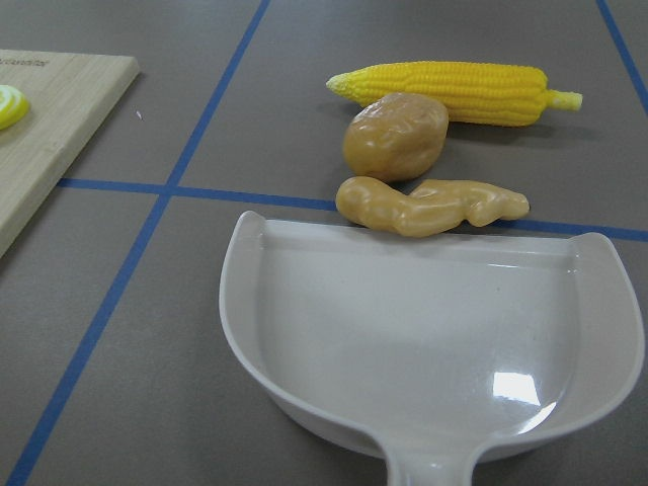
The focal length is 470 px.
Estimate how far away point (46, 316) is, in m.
0.30
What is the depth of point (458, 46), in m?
0.50
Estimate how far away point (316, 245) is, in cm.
32.8
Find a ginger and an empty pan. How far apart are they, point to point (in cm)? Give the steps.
Ginger: pixel (424, 203), depth ~ 31.7 cm
Empty pan: pixel (424, 334), depth ~ 28.5 cm
Gap across the image ~ 8.3 cm
Depth gap = 31.7 - 28.5 = 3.2 cm
Total distance = sqrt(gap across the image**2 + depth gap**2) = sqrt(8.3**2 + 3.2**2) = 8.9 cm
